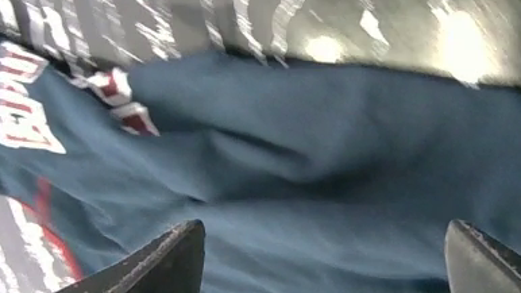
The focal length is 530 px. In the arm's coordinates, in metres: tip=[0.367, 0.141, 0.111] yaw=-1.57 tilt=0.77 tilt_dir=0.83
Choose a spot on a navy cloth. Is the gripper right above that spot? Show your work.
Navy cloth: pixel (325, 177)
Going straight down, the gripper lands at: (457, 139)
Gap right in the image ≈ -0.061 m
Gap up in the image ≈ -0.029 m
Image right, in the arm's axes = (cos(yaw), sin(yaw)) = (cos(-1.57), sin(-1.57)) = (0.001, -1.000)
Image up, in the arm's axes = (-sin(yaw), cos(yaw)) = (1.000, 0.001)
Move = gap right · image right + gap up · image up = -0.061 · (0.001, -1.000) + (-0.029) · (1.000, 0.001) = (-0.029, 0.061) m
Target = tip + move = (0.367, 0.141) + (-0.029, 0.061) = (0.338, 0.202) m
Distance to move = √((-0.029)² + 0.061²) = 0.068 m
Lined up (within 0.02 m)? 0.068 ≥ 0.02, so no
